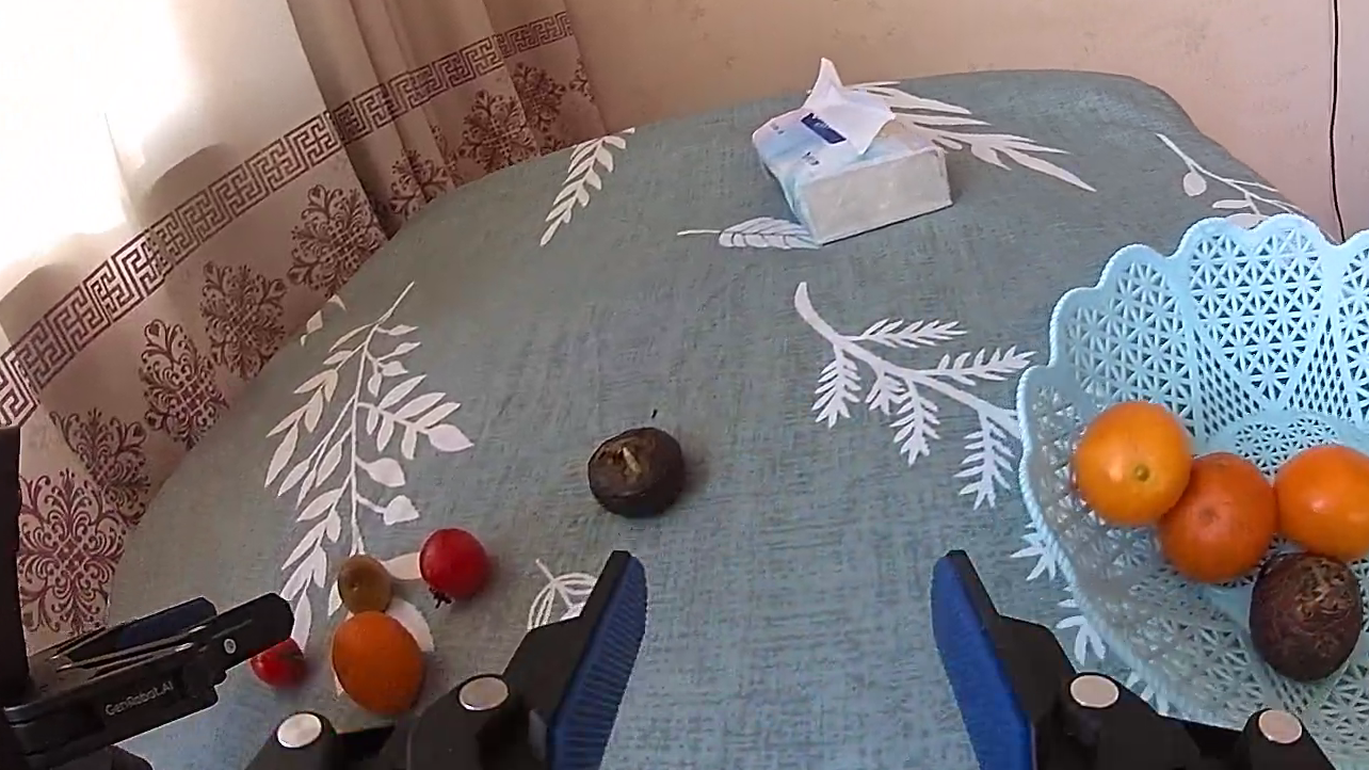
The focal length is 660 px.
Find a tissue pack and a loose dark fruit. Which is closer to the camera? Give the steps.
Tissue pack: at (855, 174), depth ≈ 35.5 cm
Loose dark fruit: at (637, 469), depth ≈ 24.2 cm
Comparison: 24.2 < 35.5
Closer to the camera: loose dark fruit
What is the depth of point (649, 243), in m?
0.432
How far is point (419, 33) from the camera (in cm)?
67.4
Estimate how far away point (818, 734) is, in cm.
17.0
